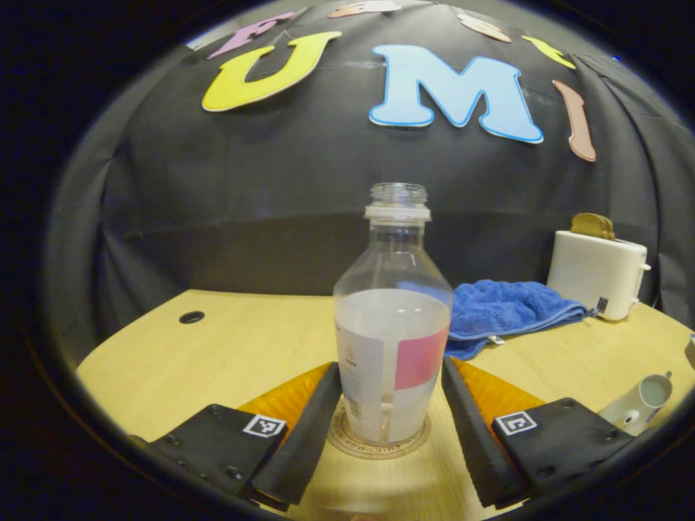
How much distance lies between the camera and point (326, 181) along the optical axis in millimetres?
391

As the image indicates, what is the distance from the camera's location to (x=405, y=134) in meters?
0.35

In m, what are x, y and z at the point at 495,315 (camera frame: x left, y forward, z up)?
(-0.203, 0.265, -0.087)

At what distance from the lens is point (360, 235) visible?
16.23 inches

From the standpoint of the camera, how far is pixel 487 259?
402 millimetres

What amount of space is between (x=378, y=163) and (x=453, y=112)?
0.20 metres

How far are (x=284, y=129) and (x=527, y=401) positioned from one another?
1.689 feet

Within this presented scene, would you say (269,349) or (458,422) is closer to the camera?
(458,422)

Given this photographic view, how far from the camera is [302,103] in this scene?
1.151ft

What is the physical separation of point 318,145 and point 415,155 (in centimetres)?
17.6

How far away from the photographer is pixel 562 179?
0.33 meters

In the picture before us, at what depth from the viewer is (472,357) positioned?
234mm

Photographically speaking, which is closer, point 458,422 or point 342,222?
point 458,422

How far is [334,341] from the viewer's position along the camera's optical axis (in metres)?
0.31

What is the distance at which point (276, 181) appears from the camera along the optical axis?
0.40 m

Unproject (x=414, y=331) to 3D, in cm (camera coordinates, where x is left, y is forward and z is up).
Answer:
(-2.7, 8.9, -3.3)

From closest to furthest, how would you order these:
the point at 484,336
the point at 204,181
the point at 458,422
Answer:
the point at 458,422
the point at 484,336
the point at 204,181

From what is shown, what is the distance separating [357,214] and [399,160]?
135 mm

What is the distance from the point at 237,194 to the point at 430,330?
45.1 centimetres

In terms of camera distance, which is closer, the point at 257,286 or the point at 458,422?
the point at 458,422

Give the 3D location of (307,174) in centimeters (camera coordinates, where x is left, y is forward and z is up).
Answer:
(7.8, 39.0, 17.6)

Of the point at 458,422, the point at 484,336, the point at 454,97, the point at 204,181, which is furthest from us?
the point at 204,181

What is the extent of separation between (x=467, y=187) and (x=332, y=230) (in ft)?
0.87
